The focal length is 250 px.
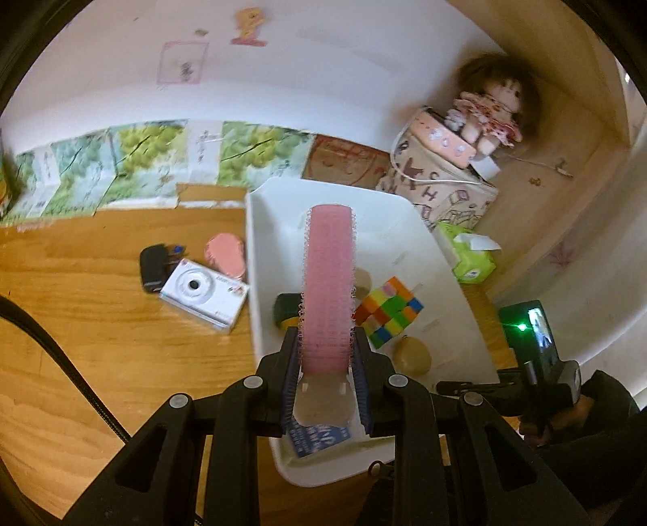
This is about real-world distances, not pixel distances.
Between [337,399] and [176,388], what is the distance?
17.9 centimetres

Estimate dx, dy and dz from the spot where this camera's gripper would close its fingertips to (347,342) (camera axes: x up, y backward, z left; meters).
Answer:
(0.002, 0.021, -0.011)

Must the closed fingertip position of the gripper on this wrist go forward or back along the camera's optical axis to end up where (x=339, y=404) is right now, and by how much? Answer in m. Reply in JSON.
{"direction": "back", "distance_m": 0.025}

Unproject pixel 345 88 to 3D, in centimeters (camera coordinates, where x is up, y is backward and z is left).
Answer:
(28.8, -31.5, -3.4)

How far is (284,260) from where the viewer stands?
1.055 feet

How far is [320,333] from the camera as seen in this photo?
110 mm

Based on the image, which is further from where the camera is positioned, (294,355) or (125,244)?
(125,244)

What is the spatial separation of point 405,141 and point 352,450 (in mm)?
460

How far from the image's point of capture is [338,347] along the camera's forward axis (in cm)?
10.9

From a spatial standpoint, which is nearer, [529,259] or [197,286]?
[197,286]

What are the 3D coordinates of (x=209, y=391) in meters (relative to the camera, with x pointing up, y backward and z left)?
(-0.116, -0.201, 0.110)

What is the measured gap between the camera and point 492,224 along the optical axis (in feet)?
1.345

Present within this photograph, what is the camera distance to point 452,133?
30.8cm

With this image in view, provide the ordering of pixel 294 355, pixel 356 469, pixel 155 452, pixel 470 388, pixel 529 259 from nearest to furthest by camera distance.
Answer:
pixel 155 452 < pixel 294 355 < pixel 356 469 < pixel 470 388 < pixel 529 259

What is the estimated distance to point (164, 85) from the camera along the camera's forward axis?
0.231 meters

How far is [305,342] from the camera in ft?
0.358

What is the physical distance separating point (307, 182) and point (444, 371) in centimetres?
29.4

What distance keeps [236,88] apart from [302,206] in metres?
0.214

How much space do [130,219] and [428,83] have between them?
533 millimetres

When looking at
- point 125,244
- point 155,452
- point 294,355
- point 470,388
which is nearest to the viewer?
point 155,452

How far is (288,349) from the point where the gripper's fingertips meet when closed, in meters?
0.035

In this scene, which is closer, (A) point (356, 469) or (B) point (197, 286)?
(A) point (356, 469)

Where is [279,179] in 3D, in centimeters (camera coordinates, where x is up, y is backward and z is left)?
(11.1, -28.5, 5.4)

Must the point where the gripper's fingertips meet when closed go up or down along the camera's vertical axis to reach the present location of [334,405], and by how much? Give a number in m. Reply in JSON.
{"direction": "down", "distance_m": 0.029}

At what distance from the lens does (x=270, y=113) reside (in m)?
0.327

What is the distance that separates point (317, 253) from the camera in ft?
0.378

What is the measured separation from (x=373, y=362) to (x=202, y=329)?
0.208 meters
